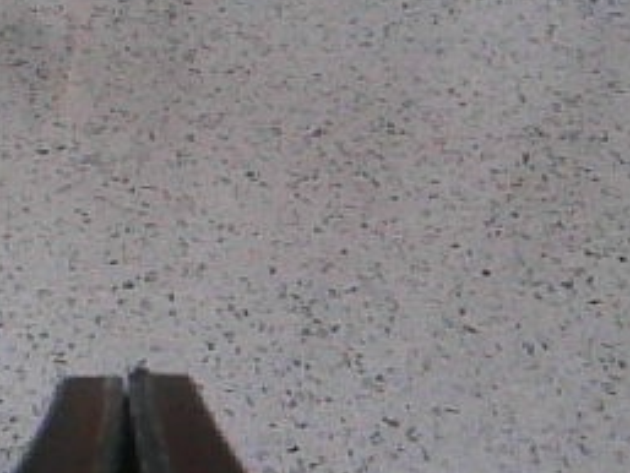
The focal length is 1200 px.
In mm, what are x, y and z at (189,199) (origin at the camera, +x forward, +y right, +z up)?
(336, -35, 10)

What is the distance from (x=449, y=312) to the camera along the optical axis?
32.9 cm

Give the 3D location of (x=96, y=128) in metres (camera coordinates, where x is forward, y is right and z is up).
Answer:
(0.347, -0.063, 0.031)

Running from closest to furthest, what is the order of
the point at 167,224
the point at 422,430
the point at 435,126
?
the point at 422,430, the point at 167,224, the point at 435,126

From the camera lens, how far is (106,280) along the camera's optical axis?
1.019 feet

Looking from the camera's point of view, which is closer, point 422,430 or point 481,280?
point 422,430

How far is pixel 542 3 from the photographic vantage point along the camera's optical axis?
43.3 cm

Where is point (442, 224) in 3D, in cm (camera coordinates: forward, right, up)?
(35.1, 3.5, 0.4)

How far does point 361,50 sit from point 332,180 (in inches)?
2.46

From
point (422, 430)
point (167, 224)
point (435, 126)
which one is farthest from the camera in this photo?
point (435, 126)

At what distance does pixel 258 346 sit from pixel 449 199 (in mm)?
83

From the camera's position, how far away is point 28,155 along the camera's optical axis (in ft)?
1.096

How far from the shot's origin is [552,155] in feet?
1.246

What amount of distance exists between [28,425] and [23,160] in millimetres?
87

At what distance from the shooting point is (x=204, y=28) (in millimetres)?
389

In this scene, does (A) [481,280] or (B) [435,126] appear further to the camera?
(B) [435,126]

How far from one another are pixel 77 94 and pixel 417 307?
0.118 metres

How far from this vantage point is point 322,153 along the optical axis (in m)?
0.359

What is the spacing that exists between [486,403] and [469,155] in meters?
0.089

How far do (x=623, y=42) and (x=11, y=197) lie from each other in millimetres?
219

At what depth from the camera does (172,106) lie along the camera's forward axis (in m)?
0.360

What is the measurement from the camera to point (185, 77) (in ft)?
1.217
